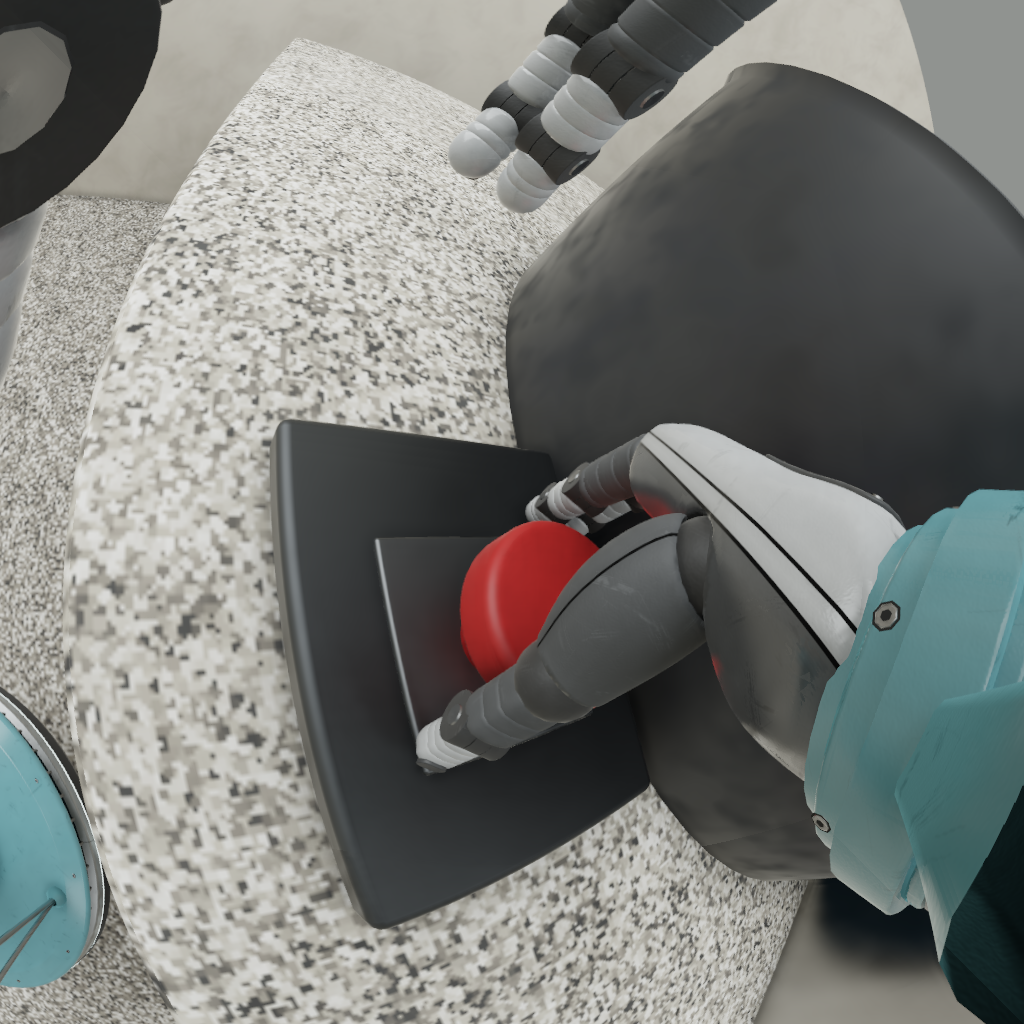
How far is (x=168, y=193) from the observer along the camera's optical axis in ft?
2.970

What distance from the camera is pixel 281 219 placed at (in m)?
0.237

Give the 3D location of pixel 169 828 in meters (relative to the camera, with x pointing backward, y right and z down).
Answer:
(-0.093, -0.115, 0.106)

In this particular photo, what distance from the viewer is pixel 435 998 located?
0.107 meters

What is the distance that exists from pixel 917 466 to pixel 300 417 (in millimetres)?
262

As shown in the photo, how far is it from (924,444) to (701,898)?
310 mm

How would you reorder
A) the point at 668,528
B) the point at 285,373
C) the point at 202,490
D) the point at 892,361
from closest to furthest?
the point at 668,528
the point at 892,361
the point at 202,490
the point at 285,373

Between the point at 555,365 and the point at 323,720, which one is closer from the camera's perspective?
the point at 323,720

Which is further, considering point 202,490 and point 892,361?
point 202,490

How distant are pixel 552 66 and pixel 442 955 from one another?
0.296 m

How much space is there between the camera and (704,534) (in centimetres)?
8.0

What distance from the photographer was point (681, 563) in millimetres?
80

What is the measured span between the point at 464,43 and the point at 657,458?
1517 millimetres

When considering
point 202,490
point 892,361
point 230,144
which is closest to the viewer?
point 892,361

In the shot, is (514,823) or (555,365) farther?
(555,365)

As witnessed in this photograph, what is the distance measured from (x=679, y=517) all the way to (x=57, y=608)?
0.974 meters

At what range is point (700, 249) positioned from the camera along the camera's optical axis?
18.5cm

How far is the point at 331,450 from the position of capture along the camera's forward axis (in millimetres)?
171

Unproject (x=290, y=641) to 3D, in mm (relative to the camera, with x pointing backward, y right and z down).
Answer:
(-136, -75, 44)

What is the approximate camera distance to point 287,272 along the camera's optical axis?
0.223 m

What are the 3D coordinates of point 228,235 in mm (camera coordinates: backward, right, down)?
(-204, -177, -172)

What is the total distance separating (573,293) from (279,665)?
0.264m

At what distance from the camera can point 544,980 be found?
0.134 m
